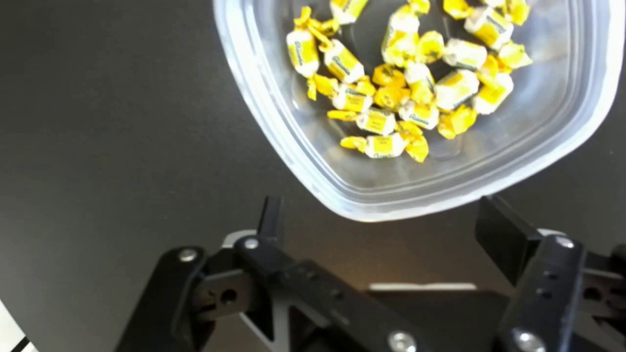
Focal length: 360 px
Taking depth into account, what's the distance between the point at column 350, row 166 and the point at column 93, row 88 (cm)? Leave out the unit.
19.4

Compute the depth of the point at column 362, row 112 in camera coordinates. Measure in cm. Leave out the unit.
23.8

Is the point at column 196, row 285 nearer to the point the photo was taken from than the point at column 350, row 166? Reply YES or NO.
YES.

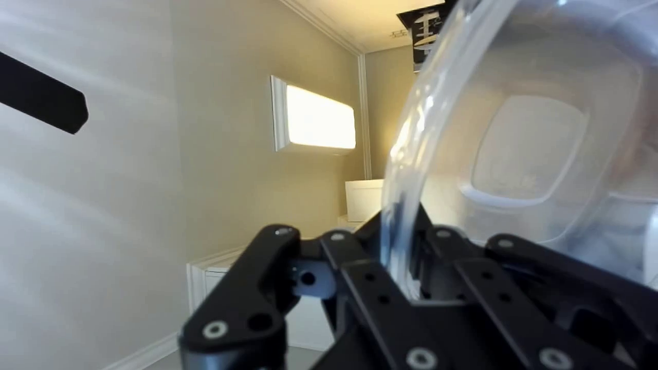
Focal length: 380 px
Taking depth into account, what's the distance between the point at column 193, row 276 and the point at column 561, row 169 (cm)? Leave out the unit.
77.4

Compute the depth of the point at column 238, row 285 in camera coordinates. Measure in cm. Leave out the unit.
10.1

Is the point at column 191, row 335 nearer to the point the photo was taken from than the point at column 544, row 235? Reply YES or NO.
YES.

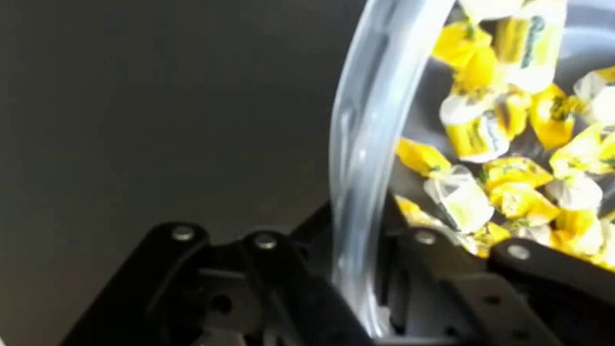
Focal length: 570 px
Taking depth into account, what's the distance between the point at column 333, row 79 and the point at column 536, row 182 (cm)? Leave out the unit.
10.2

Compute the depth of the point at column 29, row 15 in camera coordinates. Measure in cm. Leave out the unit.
30.0

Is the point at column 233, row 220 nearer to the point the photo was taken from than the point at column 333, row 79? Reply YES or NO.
NO.

